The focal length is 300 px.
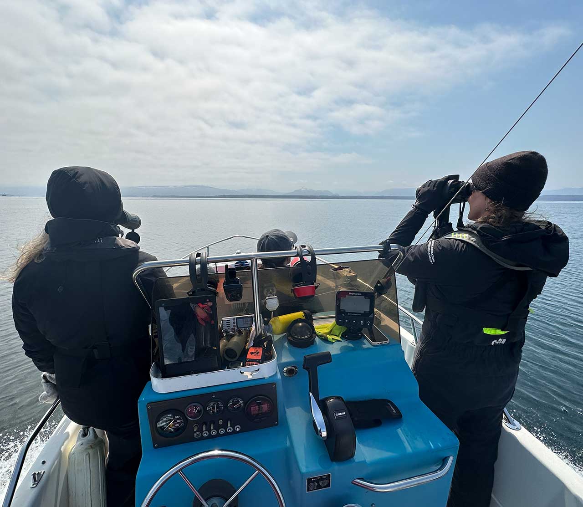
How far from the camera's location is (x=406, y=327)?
689 centimetres

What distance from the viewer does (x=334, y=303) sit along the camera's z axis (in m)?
1.96

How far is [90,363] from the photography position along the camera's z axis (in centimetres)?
162

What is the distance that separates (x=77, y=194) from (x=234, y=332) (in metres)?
1.07

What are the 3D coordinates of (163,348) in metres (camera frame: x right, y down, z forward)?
(-0.58, 0.43, 1.37)

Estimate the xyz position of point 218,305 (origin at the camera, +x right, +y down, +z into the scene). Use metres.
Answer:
(-0.41, 0.29, 1.70)

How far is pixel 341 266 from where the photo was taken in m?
1.86

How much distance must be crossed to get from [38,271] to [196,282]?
0.85 meters

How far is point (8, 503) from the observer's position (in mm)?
1361

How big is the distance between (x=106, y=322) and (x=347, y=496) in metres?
1.39

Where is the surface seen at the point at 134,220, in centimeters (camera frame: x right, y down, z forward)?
(-107, -23, 207)

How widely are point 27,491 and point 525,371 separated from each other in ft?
20.9

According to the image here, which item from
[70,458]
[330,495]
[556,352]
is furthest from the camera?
[556,352]

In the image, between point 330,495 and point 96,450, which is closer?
point 330,495

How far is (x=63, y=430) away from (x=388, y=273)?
2.37 meters

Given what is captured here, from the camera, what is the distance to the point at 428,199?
1871 millimetres

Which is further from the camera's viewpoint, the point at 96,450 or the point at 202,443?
the point at 96,450

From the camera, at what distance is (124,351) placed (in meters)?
1.66

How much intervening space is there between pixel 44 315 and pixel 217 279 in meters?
0.86

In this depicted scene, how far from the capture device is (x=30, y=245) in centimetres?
161

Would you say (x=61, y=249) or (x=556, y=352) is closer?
(x=61, y=249)

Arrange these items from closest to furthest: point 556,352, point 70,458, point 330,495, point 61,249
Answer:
1. point 330,495
2. point 61,249
3. point 70,458
4. point 556,352

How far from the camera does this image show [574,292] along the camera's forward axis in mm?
8172
